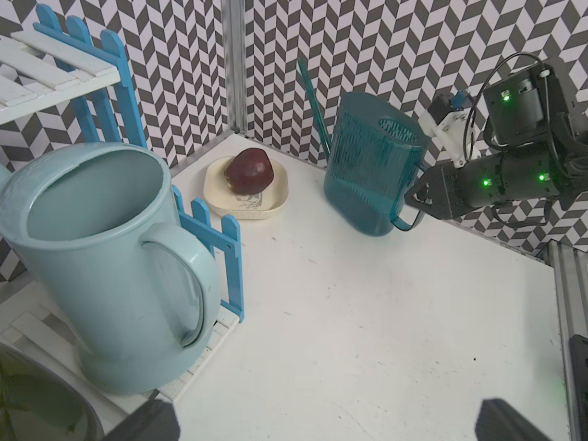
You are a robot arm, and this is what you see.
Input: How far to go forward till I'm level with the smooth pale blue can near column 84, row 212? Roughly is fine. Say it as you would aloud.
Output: Sixteen centimetres.
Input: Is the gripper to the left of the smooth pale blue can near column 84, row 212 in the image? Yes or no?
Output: No.
